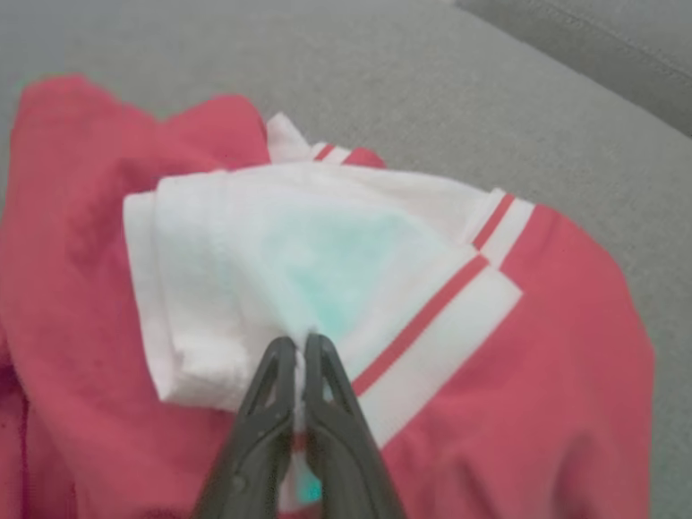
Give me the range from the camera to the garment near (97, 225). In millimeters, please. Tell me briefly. Seen from the camera, the garment near (97, 225) lies at a depth of 113 mm.
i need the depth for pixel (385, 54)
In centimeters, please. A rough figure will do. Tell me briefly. In camera coordinates, pixel (385, 54) has a depth of 29 cm.
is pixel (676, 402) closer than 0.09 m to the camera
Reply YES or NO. NO
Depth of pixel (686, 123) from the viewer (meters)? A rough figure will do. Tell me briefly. Pixel (686, 123) is at a depth of 0.44 m.
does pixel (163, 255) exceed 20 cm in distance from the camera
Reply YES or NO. NO
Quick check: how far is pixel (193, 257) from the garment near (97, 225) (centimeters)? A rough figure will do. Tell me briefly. Going straight from pixel (193, 257) to the garment near (97, 225) covers 3 cm.
